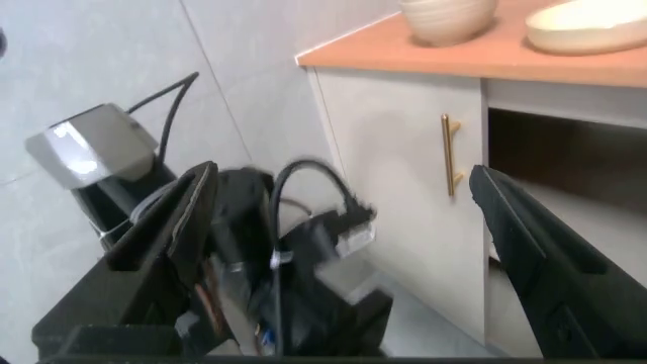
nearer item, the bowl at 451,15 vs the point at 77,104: the bowl at 451,15
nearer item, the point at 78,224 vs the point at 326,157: the point at 78,224
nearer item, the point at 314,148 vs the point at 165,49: the point at 165,49
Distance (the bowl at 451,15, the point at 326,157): 51.2 cm
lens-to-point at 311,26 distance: 78.8 cm
